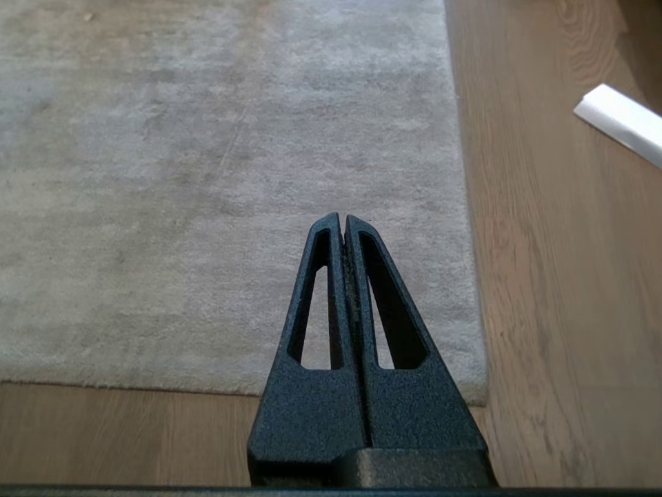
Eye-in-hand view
What's the camera's distance to the spot at (231, 389)? A rough figure will do. Write numbers in words. Sixty-eight centimetres.
How far does the camera sit from the spot at (642, 23)? A rough figure will do. Write numbers in words. One hundred ten centimetres.
I want to know how far the spot at (380, 119) is from the camera. A rough figure will do. Write numbers in words. Ninety-three centimetres.
How far away does the spot at (600, 248) sit from the point where this was shot? A rough figure will do. Write numbers in words. Eighty-two centimetres.
distance from the spot at (348, 150) to the spot at (600, 248)? A rough figure will do. Write numbers in words. Forty-nine centimetres.
The spot at (642, 23) to the spot at (504, 111), how far? A rough figure will do. Write numbers in words. Forty-eight centimetres.
